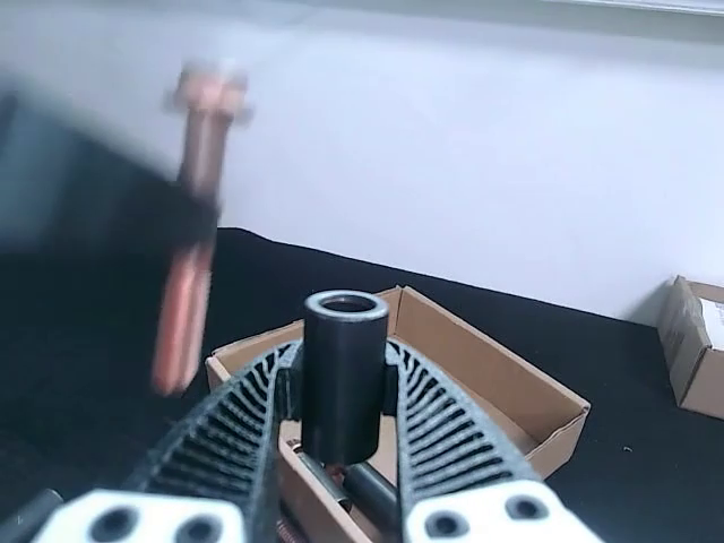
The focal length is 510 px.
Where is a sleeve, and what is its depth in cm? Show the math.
Location: (343, 380)
Opposite edges: (340, 465), (347, 289)
Size in pixels = sqrt((347 - 340)^2 + (465 - 289)^2) = 176 px
Physical size ≈ 4.2 cm
Distance = focal length * physical size / size in pixels = 510 * 4.2 / 176 = 12.2 cm
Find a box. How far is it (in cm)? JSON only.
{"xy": [498, 380], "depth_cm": 33.5}
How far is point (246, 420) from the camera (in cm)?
9.6
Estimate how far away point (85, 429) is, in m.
0.318
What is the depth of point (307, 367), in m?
0.120
